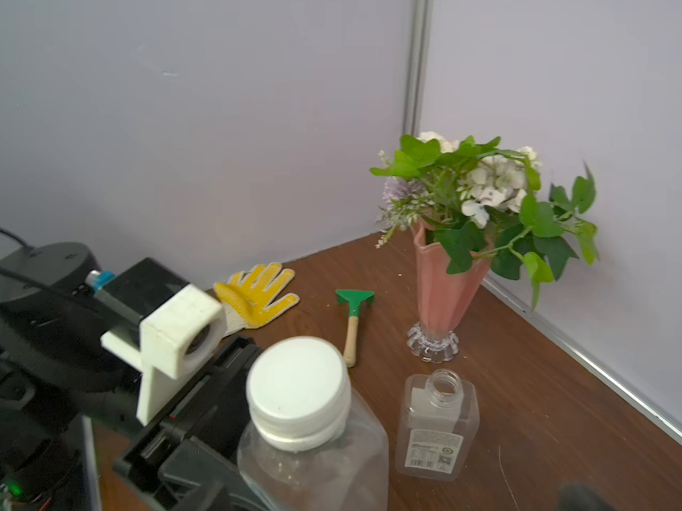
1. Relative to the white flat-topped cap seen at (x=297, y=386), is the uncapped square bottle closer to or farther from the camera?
Farther.
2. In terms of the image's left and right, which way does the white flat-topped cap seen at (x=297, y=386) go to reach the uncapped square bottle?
Right.
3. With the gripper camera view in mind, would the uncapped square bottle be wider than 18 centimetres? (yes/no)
No.
